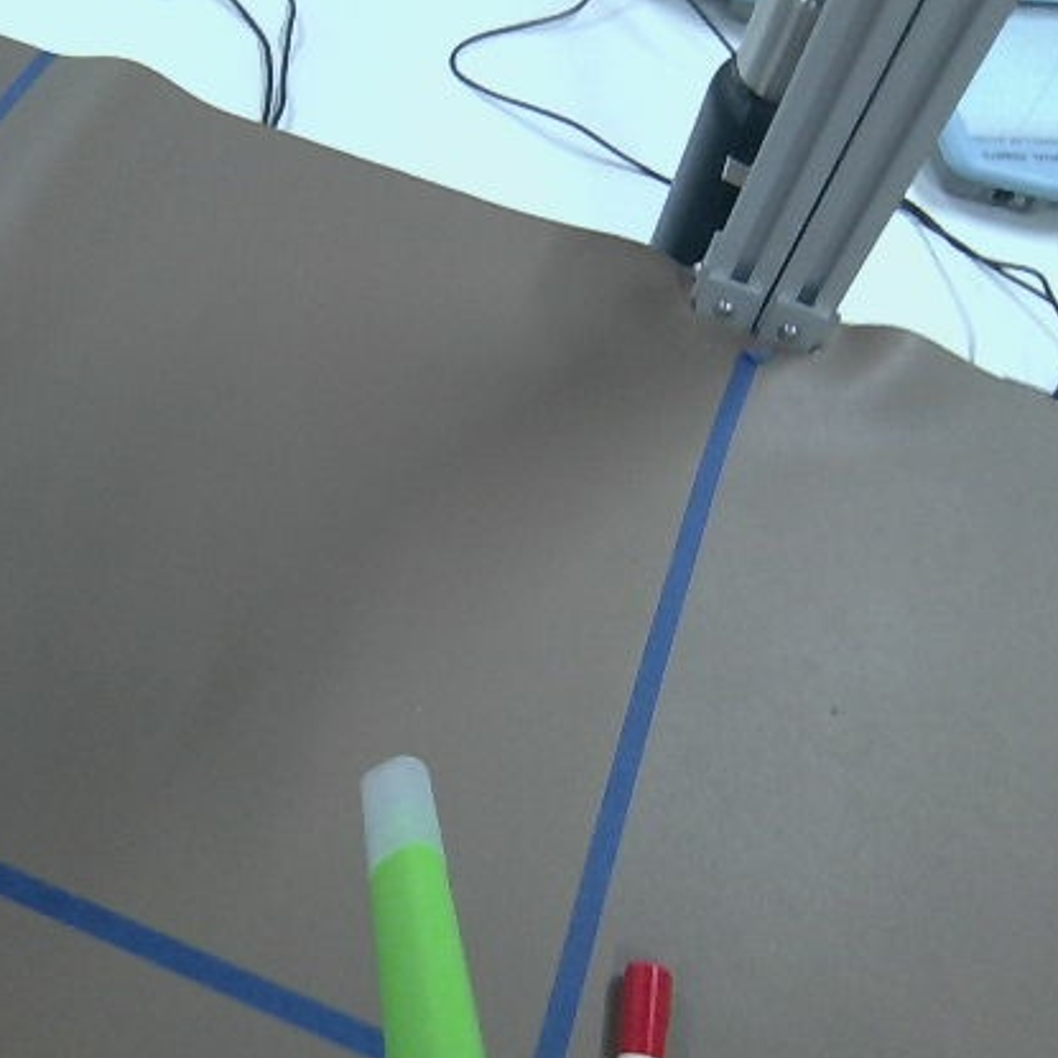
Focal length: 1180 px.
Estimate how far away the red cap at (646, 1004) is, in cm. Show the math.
True size ≈ 2.9 cm
Opposite edges: (641, 1054), (651, 961)
Size in the image = √((651 - 641)² + (1054 - 961)²) = 94 px
Distance from the camera = focal length × true size / size in the image = 1180 × 2.9 / 94 = 36.4 cm
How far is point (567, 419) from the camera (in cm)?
53.8
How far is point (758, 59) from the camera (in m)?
0.51
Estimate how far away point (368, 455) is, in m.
0.52
